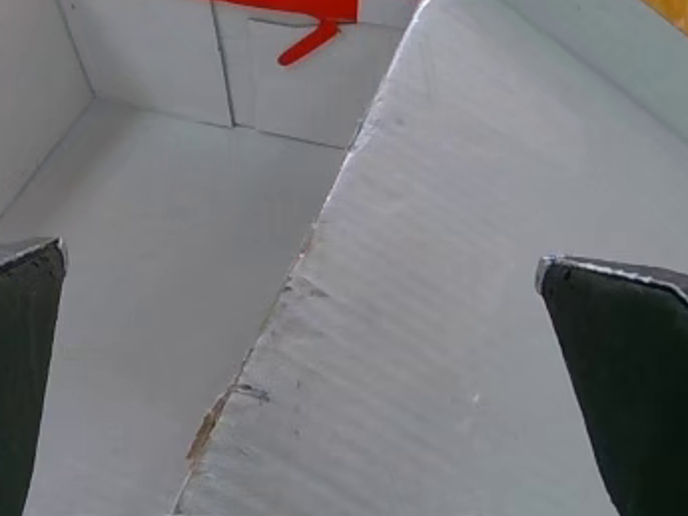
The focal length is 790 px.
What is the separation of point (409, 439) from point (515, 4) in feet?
0.48

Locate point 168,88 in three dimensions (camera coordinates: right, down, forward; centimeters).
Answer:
(-7.0, -6.8, 31.0)

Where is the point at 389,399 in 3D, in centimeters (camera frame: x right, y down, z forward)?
(0.8, 2.4, 13.4)

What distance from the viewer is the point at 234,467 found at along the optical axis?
0.379ft

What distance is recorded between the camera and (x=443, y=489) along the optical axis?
132mm

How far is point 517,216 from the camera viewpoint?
0.583 ft

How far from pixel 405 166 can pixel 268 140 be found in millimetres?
154

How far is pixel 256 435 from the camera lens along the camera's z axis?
0.12 meters

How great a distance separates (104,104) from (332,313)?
0.23 metres

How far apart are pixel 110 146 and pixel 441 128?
178 mm

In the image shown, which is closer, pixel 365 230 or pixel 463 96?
pixel 365 230

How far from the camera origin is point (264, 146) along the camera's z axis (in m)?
0.31

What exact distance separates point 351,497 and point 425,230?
57mm

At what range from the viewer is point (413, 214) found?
6.23 inches

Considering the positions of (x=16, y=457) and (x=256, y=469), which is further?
(x=256, y=469)

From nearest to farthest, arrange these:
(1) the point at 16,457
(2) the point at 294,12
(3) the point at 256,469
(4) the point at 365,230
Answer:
(1) the point at 16,457
(3) the point at 256,469
(4) the point at 365,230
(2) the point at 294,12

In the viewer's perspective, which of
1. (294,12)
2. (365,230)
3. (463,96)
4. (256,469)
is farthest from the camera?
(294,12)

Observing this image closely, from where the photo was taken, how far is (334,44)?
264 millimetres

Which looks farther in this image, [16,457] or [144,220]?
[144,220]

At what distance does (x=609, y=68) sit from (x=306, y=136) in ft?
0.37

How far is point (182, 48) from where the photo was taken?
28.9 cm

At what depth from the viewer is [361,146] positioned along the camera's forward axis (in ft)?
0.52

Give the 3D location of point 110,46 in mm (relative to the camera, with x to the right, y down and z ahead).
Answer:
(-92, -84, 302)
